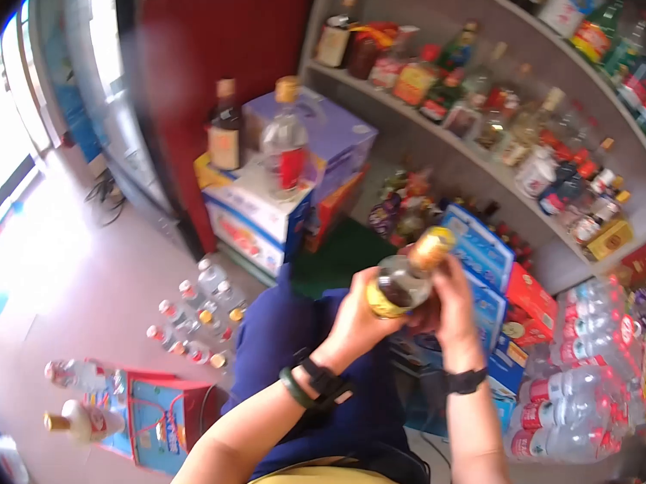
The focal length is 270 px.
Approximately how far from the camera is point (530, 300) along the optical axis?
0.491 m

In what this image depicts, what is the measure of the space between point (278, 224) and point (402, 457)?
1.630 ft

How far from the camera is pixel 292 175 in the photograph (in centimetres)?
45.8

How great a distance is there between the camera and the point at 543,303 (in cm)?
48.7

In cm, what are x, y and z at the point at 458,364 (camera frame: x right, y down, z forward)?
(18.6, 16.9, 30.2)

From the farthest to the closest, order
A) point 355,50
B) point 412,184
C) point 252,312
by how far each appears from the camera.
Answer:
point 412,184
point 355,50
point 252,312

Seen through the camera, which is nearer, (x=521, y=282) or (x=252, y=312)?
(x=252, y=312)

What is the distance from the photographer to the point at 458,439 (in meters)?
0.277

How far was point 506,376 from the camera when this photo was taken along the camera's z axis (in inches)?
20.00

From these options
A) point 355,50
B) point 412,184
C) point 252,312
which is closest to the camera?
point 252,312

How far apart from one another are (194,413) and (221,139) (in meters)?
0.554

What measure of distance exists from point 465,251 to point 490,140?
26.9 cm

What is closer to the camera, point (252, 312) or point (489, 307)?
point (252, 312)

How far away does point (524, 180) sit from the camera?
46.7 centimetres

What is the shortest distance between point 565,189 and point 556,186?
0.085ft

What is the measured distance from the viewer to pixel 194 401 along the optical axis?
0.430m

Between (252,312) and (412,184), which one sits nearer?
(252,312)

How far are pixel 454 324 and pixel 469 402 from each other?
0.409 ft

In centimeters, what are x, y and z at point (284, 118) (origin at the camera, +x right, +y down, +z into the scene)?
(-6.4, -19.4, 38.3)

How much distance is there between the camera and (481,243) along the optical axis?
0.581 m

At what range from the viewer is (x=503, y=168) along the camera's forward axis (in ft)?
1.672

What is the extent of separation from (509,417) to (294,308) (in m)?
0.706

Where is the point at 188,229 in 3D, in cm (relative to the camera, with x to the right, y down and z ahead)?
(-38.7, -3.9, 68.8)
